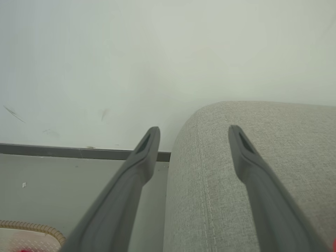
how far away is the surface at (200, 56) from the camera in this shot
35.4 centimeters.
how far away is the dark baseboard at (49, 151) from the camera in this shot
58.1 centimeters.
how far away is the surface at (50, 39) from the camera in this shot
36.1 centimeters.
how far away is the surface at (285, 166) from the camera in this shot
15.9 centimeters.
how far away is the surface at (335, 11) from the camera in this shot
27.3 centimeters.
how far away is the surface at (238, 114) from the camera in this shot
23.9 centimeters.
